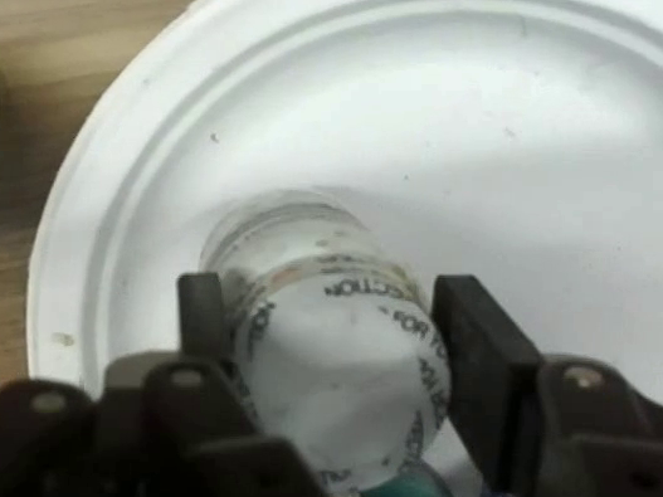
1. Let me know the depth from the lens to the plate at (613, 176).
25.5 centimetres.
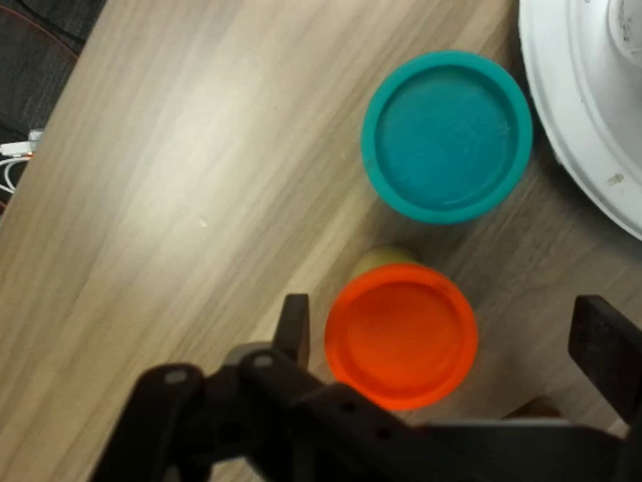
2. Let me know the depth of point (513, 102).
14.0 centimetres.
